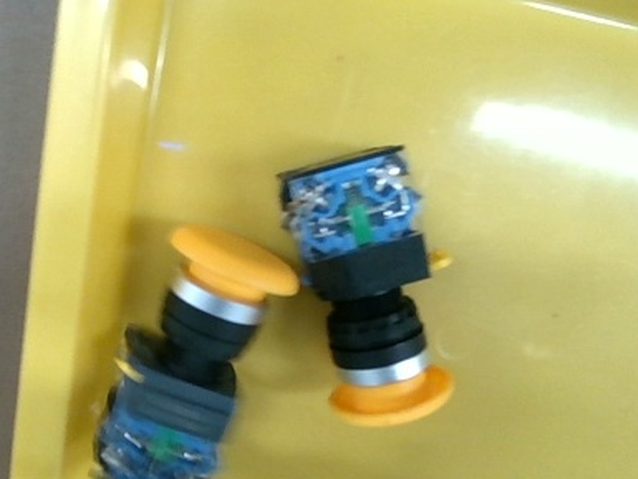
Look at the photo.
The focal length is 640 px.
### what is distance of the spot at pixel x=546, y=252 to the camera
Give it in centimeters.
About 22.8 centimeters.

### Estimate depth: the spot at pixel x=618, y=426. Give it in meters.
About 0.248 meters.

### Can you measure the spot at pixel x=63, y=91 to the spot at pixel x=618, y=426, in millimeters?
About 225 millimeters.

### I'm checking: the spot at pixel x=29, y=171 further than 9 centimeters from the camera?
Yes.

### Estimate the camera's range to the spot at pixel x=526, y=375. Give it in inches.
About 9.3 inches.

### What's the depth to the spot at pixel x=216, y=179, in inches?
About 7.9 inches.

